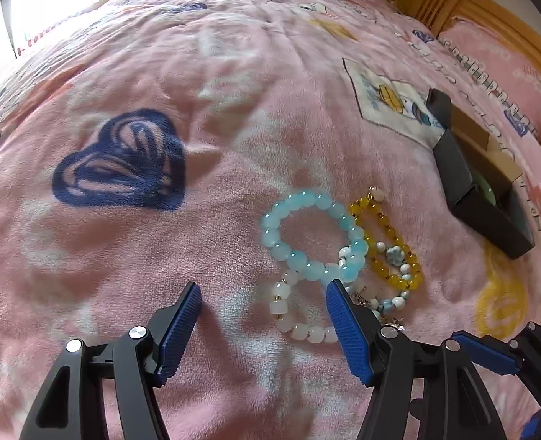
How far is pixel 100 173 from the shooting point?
141 mm

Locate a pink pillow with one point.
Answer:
[509, 77]

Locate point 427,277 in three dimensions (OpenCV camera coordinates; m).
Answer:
(0.122, 0.043, 0.149)

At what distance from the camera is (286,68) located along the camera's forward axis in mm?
227

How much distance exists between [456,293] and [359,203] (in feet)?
0.39

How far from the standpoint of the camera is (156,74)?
0.20 meters

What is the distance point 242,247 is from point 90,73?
0.32m

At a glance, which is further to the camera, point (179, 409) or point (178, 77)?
point (178, 77)

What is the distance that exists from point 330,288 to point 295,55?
0.28 m

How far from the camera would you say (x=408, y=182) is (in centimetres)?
17.5

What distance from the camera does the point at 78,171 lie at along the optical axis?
0.14 meters

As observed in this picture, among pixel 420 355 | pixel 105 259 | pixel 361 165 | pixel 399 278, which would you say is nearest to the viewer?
pixel 420 355

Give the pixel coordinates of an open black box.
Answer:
[482,180]

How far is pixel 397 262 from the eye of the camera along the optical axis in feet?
0.50

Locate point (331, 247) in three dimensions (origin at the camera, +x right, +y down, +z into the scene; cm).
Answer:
(4.0, 1.8, 14.9)

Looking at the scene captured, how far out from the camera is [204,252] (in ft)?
0.44

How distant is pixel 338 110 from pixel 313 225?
0.395 ft

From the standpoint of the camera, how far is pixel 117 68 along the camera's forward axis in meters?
0.21

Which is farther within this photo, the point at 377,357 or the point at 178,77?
the point at 178,77
